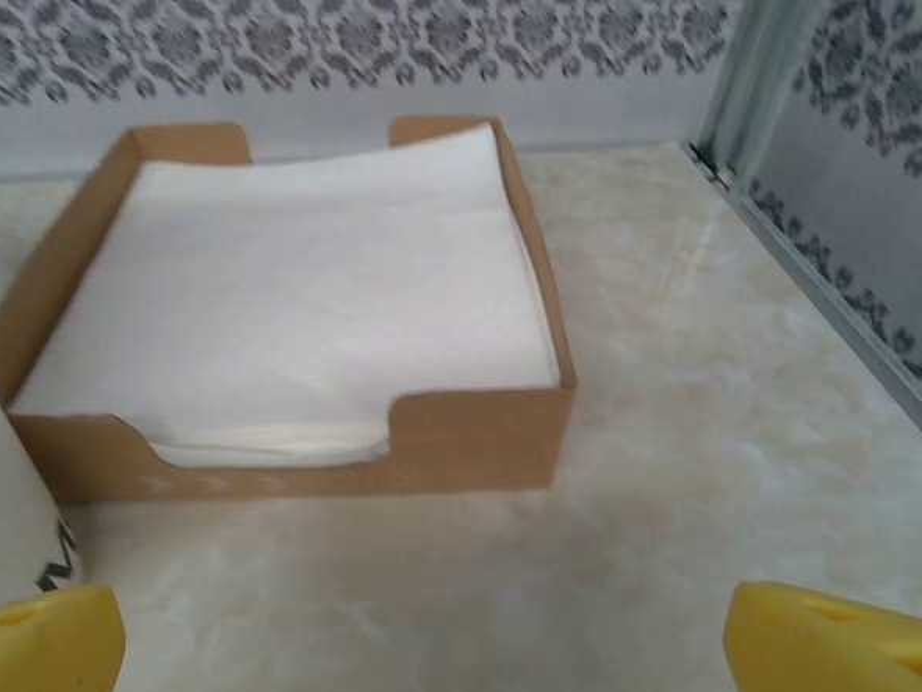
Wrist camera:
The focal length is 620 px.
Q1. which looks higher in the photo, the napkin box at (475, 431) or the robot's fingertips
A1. the napkin box at (475, 431)

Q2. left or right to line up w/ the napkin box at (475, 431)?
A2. right

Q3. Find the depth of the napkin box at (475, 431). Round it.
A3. around 21 cm

